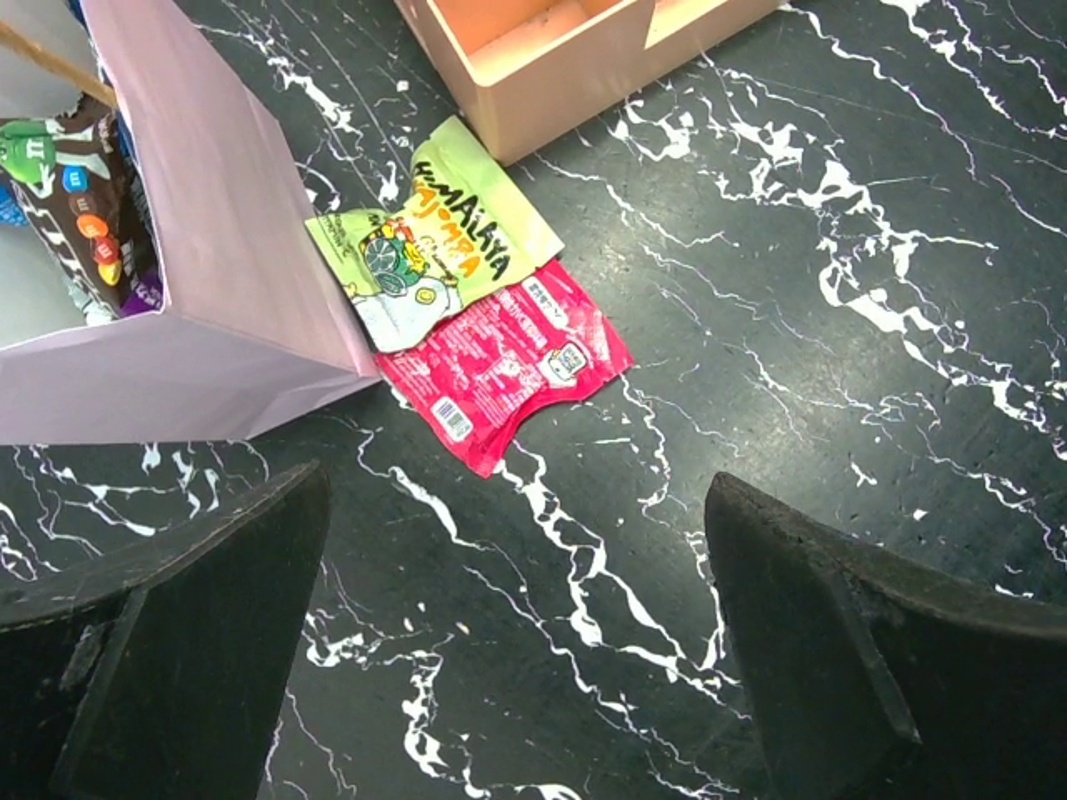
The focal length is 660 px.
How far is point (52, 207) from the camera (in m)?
0.200
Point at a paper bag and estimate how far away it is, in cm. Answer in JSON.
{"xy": [254, 342], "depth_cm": 18.6}
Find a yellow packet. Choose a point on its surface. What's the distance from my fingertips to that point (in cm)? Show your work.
Where the fingertips would meet: pixel (513, 487), depth ≈ 14.9 cm
Yellow packet: pixel (464, 237), depth ≈ 32.2 cm
Ahead = object depth - fingertip depth = 32.2 - 14.9 = 17.3 cm
Right of the fingertips ≈ -2.6 cm
Down from the fingertips ≈ -10.1 cm
Straight-line distance = sqrt(ahead^2 + right^2 + down^2) = sqrt(17.3^2 + (-2.6)^2 + (-10.1)^2) = 20.2 cm
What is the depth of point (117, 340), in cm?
14.9
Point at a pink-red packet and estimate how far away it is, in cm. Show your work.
Position in the image: (530, 349)
Opposite edges: (427, 421), (588, 296)
Span in the image = sqrt((588 - 427)^2 + (421 - 296)^2) = 204 px
Physical span ≈ 10.2 cm
Depth = focal length * physical span / span in the image = 660 * 10.2 / 204 = 33.0 cm
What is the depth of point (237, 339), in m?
0.176
